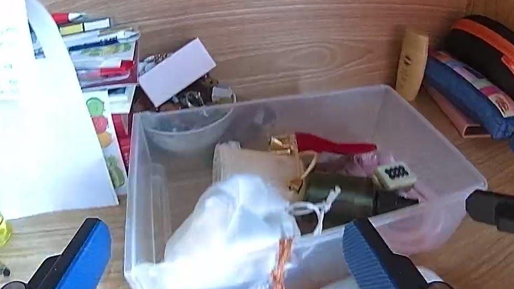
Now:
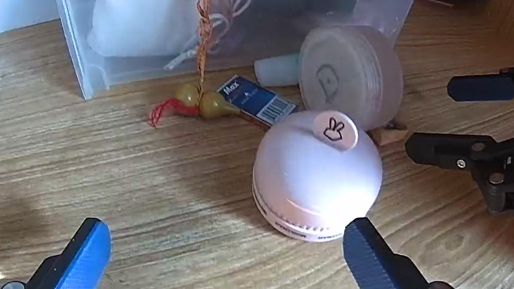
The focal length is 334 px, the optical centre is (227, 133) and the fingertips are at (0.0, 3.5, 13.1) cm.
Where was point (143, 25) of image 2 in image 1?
[212, 276]
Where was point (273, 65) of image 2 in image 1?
out of view
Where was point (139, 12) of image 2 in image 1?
[211, 273]
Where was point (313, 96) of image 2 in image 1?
out of view
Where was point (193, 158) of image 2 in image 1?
out of view
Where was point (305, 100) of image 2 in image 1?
out of view
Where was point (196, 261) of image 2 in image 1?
out of view
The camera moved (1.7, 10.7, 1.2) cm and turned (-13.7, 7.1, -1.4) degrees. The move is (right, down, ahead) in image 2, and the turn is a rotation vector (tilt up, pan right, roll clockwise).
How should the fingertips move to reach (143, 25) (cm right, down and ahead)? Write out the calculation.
Match in image 1: (212, 276)
Lens distortion: too large to triangulate
Depth by eye ≈ 18.7 cm
Right of the camera ≈ -5.0 cm
Down from the camera ≈ -6.4 cm
From the fingertips = (right, down, depth) − fingertips = (-5.0, -6.4, 18.7) − (0.0, 3.5, 13.1) = (-5.0, -9.9, 5.6) cm
If I closed now, would that point be between the fingertips? no
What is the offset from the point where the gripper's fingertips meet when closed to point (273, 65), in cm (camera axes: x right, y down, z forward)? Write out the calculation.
Match in image 1: out of view, so can't triangulate
Depth by eye ≈ 22.4 cm
Right of the camera = (x − centre x) × depth ÷ focal length = (273 − 227) × 22.4 ÷ 334 = 3.1 cm
Down from the camera = (y − centre y) × depth ÷ focal length = (65 − 133) × 22.4 ÷ 334 = -4.6 cm
From the fingertips = (right, down, depth) − fingertips = (3.1, -4.6, 22.4) − (0.0, 3.5, 13.1) = (3.1, -8.1, 9.3) cm
If I closed now, would that point be between the fingertips? no
